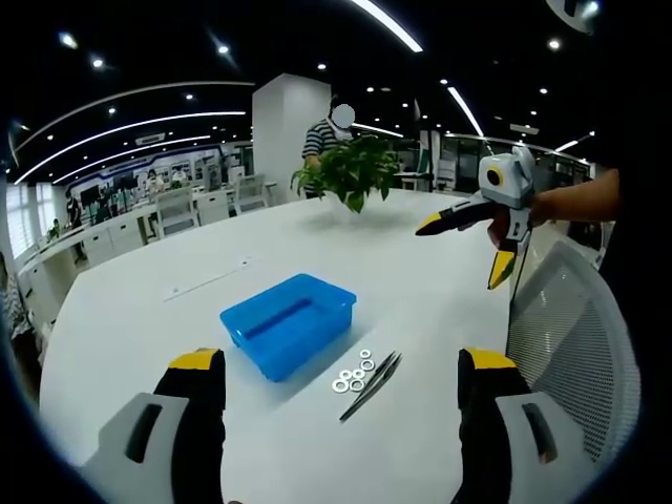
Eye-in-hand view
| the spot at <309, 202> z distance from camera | 136 centimetres. |
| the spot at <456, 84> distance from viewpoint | 271 centimetres. |
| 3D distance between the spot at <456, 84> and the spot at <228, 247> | 439 centimetres. |
